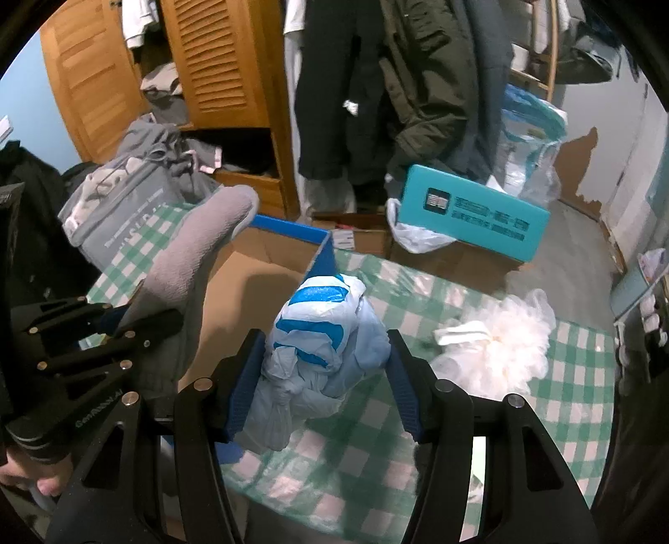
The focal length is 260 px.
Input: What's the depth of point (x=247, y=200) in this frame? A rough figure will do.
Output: 0.18m
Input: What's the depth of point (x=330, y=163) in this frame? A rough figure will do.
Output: 0.59m
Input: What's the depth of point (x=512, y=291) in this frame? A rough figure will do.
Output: 0.76m
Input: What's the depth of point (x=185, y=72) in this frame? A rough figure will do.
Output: 0.60m
